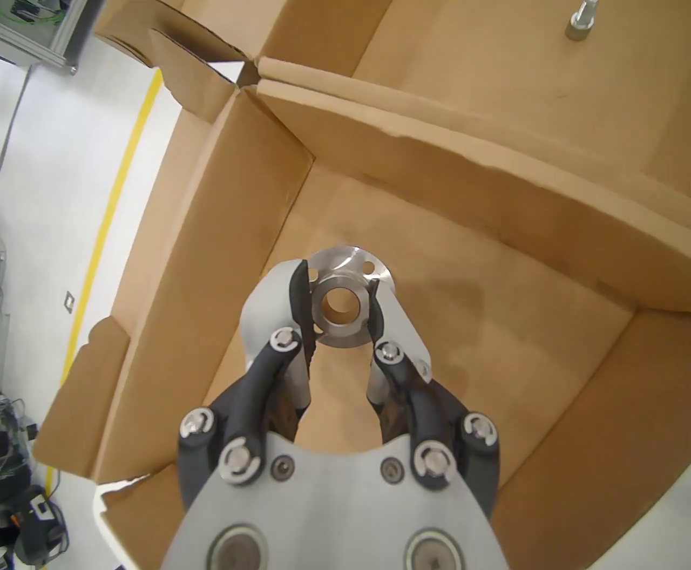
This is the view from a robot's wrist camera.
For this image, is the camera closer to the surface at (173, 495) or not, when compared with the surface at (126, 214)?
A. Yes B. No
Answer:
A. Yes
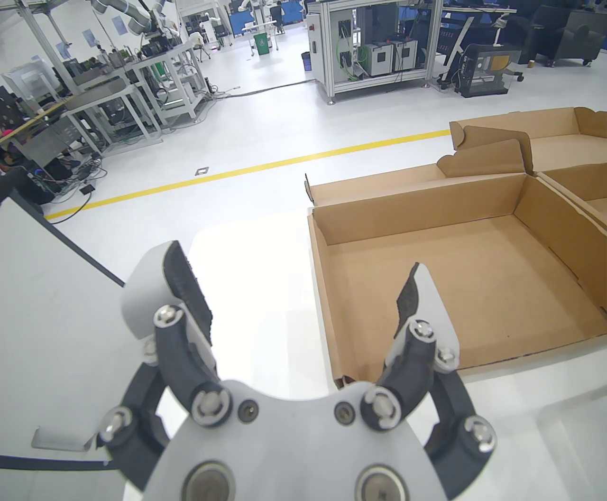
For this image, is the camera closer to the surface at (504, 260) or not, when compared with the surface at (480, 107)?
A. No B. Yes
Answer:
B. Yes
